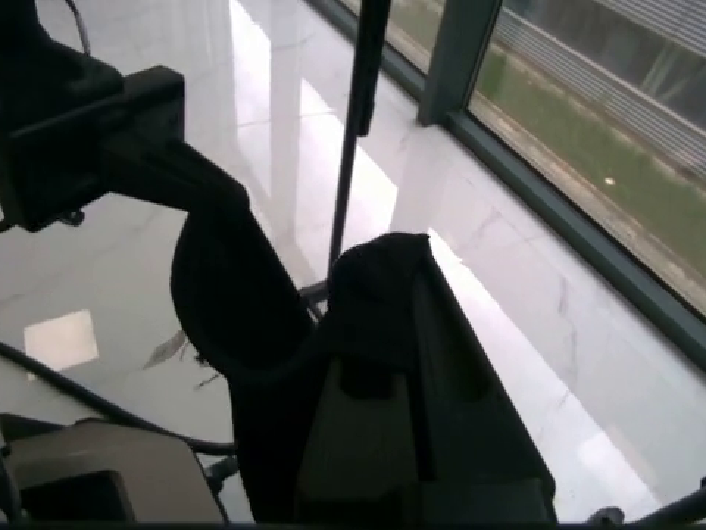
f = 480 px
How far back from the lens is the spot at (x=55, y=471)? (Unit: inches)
20.2 inches
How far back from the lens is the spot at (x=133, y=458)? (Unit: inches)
22.0 inches
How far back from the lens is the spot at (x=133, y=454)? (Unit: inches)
22.2 inches
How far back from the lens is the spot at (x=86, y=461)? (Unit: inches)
21.1 inches
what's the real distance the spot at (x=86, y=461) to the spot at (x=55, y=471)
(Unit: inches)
1.2 inches
